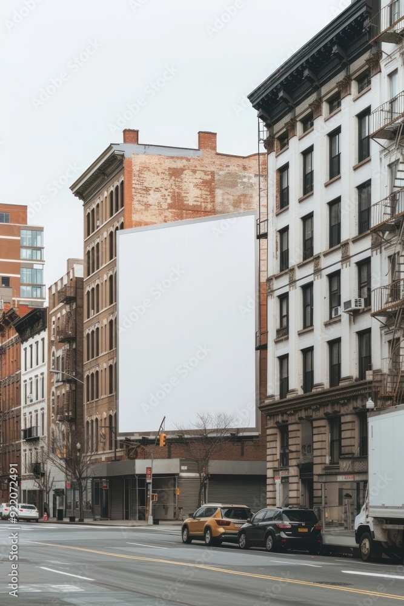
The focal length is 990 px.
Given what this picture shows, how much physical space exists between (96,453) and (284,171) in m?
34.6

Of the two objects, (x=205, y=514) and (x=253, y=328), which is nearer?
(x=205, y=514)

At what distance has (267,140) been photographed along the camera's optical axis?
52.4 meters

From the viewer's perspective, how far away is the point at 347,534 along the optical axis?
2941cm

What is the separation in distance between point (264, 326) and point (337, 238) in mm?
21084

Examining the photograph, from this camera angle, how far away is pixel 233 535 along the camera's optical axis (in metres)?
34.5

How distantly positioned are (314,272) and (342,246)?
3010 mm

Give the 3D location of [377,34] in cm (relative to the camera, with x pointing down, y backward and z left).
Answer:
(-1107, -4069, -725)

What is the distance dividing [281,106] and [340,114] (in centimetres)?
646

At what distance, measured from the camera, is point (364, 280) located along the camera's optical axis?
4219cm

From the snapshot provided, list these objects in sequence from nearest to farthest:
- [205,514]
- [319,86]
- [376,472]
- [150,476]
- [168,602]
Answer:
1. [168,602]
2. [376,472]
3. [205,514]
4. [319,86]
5. [150,476]

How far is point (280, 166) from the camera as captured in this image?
51.2 meters

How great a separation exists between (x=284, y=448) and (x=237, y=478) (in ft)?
64.3

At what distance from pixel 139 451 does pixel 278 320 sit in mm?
22523

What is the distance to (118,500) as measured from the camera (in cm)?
7319

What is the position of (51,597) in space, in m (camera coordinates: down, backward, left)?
(4.79, -16.05, 2.45)

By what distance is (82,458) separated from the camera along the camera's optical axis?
73.1 metres

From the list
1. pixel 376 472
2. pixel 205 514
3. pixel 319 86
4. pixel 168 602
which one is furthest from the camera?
pixel 319 86

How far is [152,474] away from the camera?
217 ft

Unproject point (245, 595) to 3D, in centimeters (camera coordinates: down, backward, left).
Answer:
(490, -1652, -73)

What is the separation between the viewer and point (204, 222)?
69188 mm

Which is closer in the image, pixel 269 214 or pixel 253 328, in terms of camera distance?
pixel 269 214

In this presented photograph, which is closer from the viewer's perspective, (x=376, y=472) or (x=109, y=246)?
(x=376, y=472)
